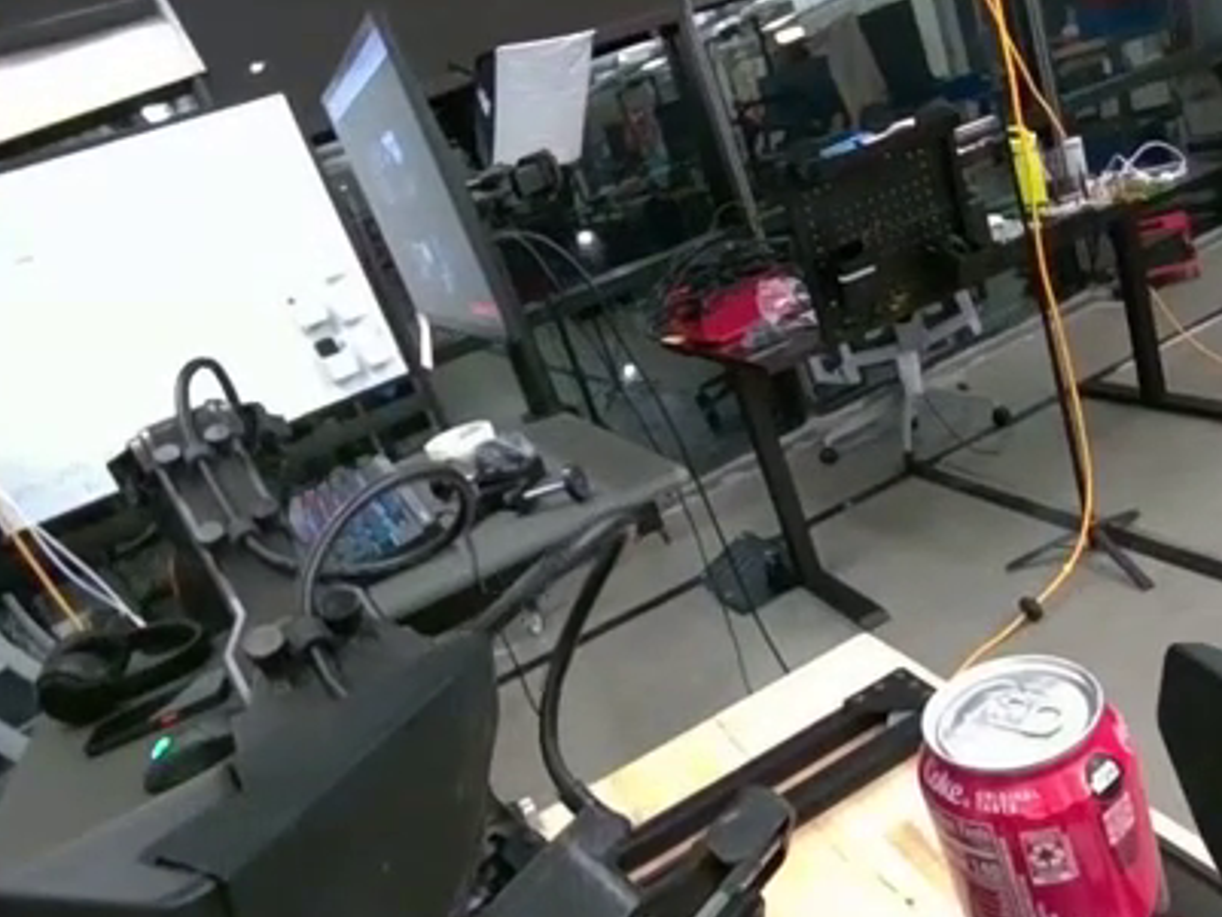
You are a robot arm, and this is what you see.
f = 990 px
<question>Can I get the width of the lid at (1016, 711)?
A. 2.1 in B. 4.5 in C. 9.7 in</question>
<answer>A</answer>
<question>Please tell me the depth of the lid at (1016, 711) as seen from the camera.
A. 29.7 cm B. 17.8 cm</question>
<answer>A</answer>
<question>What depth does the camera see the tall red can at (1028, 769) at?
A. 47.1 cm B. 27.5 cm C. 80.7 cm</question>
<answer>B</answer>
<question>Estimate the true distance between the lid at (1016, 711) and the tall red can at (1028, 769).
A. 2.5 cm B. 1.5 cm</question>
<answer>A</answer>
